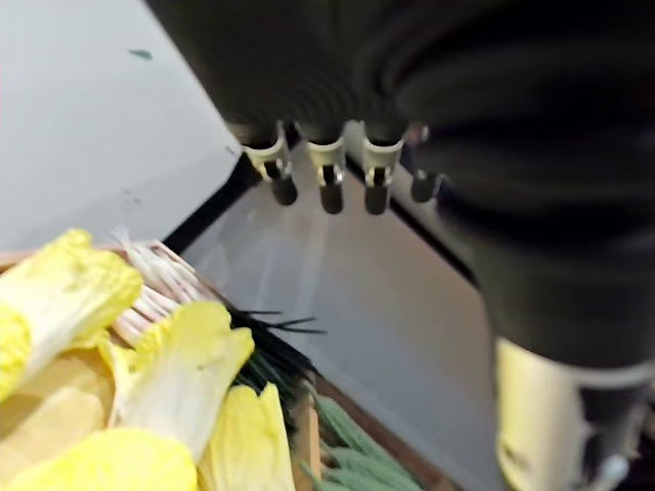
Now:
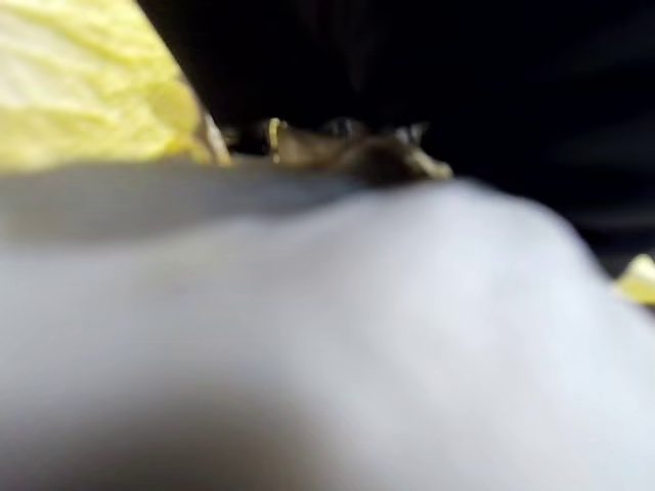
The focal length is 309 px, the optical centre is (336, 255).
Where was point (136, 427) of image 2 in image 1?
out of view
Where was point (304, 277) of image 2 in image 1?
out of view
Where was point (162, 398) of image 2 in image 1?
out of view
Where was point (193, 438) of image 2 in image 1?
out of view
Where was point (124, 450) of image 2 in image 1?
out of view
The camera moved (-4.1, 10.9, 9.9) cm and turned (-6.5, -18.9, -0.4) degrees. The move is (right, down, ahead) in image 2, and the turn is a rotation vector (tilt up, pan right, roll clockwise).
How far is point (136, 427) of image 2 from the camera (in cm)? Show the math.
Match in image 1: out of view, so can't triangulate
Estimated depth ≈ 4.5 cm
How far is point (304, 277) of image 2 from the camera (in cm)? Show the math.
Match in image 1: out of view, so can't triangulate
Estimated depth ≈ 5.8 cm
